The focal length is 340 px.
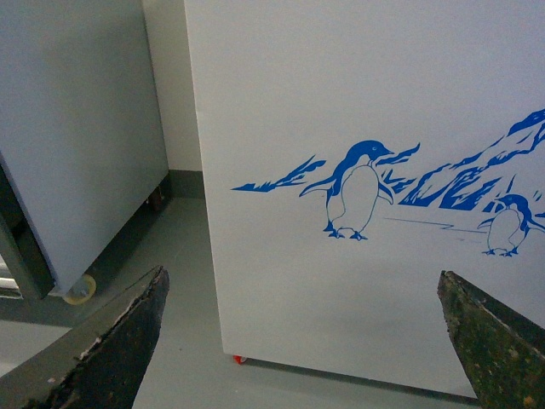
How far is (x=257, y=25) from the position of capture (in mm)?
327

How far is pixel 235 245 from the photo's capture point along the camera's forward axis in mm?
471

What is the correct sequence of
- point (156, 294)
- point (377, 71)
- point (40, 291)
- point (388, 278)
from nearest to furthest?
point (156, 294)
point (377, 71)
point (388, 278)
point (40, 291)

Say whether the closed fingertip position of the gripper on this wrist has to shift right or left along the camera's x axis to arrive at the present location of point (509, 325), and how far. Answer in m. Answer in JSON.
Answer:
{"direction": "right", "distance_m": 0.044}

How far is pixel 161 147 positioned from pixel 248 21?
76.9 cm

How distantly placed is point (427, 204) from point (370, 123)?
0.384ft

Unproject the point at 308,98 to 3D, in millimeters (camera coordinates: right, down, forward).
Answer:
(38, -115, 351)

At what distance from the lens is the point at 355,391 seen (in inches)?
22.70

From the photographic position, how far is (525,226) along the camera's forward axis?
0.376 meters

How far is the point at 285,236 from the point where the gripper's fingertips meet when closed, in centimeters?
34.5

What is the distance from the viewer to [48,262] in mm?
624

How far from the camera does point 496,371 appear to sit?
3.08 inches

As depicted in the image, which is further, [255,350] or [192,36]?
[255,350]

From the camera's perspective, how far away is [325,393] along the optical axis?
1.889 feet

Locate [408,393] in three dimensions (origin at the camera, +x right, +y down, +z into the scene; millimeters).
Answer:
(231, 312, 571)

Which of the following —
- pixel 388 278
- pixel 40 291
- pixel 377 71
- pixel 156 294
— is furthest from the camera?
pixel 40 291

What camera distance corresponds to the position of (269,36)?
32.8 centimetres

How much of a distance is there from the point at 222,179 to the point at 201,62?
0.444ft

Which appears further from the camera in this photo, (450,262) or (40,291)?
(40,291)

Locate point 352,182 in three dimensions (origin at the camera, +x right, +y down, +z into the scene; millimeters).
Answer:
(92, -30, 389)

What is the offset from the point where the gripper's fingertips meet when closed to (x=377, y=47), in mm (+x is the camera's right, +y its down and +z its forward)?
(90, -173, 215)

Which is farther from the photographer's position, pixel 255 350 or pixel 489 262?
pixel 255 350

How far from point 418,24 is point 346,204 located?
0.642 feet

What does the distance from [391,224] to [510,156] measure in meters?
0.139

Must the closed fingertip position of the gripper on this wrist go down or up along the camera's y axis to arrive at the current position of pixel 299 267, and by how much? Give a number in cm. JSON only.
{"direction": "down", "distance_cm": 5.8}

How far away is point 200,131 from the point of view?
389 millimetres

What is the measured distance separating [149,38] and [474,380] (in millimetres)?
1003
